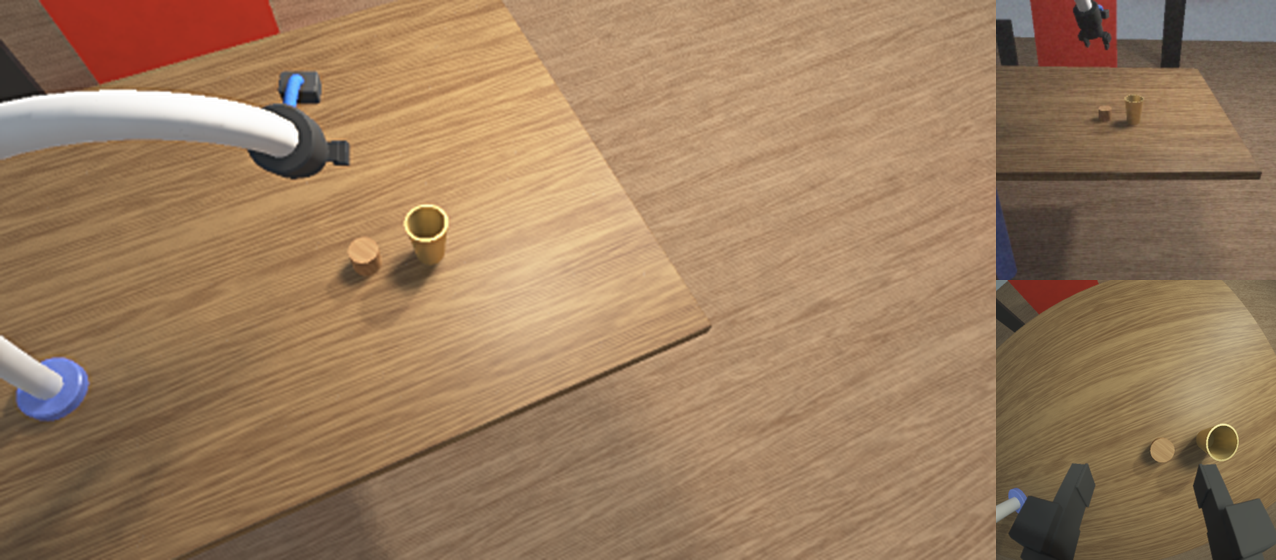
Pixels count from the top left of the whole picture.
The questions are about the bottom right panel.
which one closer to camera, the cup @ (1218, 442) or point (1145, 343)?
The cup @ (1218, 442)
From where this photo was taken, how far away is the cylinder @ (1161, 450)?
289 millimetres
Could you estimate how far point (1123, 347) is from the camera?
354 millimetres
